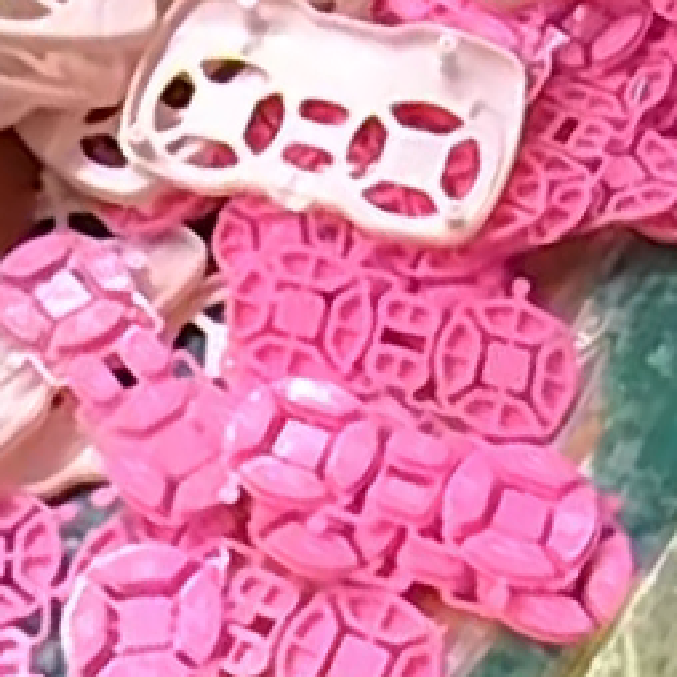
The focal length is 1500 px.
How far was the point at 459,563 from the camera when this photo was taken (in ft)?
0.97

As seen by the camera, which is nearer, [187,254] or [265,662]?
[265,662]

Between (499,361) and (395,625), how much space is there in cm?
6.3

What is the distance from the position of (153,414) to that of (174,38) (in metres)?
0.09

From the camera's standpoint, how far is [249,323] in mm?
324

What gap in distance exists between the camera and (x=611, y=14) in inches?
14.75

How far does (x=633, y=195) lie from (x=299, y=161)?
0.08 meters

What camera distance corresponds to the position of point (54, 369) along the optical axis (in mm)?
322

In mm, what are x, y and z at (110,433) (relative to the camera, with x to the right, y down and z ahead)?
(-47, 19, 315)

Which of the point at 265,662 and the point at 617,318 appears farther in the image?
the point at 617,318

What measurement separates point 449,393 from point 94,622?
0.283 ft

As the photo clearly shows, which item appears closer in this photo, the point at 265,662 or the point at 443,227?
the point at 265,662

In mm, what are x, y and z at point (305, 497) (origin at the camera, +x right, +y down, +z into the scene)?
(-6, 31, 299)

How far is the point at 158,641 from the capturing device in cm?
29.6

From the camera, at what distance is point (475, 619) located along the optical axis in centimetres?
29.7

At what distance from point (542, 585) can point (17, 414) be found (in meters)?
0.11

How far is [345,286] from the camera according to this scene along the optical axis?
329 mm

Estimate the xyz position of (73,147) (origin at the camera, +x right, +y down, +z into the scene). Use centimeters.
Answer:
(-6.2, -4.5, 35.2)

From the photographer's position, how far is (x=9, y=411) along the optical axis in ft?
1.04

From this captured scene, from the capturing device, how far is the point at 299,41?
350 mm

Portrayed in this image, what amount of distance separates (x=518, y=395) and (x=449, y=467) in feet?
0.09
